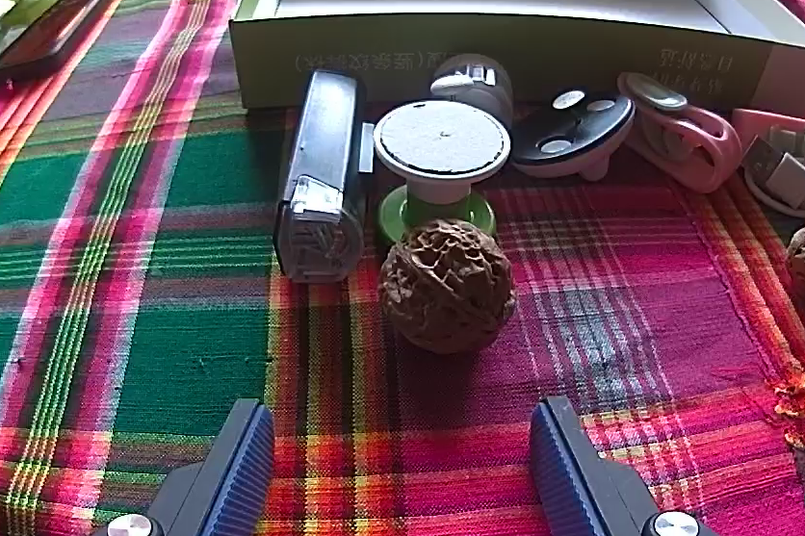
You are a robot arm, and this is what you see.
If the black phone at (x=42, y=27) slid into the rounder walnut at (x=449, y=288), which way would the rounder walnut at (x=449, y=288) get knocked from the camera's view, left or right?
right
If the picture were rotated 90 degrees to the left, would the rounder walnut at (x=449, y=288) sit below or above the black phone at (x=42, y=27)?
above
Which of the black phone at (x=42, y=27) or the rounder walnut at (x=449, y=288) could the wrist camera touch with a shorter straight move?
the rounder walnut
